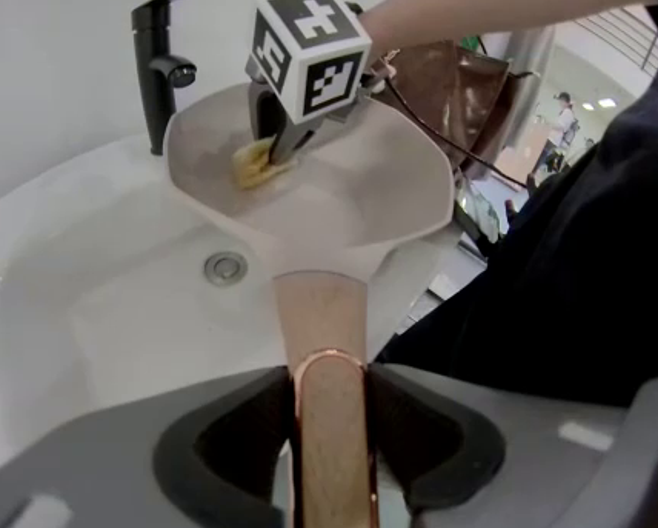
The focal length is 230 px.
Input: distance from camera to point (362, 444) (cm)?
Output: About 7.4cm.
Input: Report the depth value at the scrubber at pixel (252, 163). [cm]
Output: About 26.5cm.
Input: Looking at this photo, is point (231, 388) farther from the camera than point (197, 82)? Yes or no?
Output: No.
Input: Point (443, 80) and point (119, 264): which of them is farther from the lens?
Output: Point (443, 80).
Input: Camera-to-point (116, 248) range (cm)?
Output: About 21.6cm.
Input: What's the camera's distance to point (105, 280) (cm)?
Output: About 20.6cm.
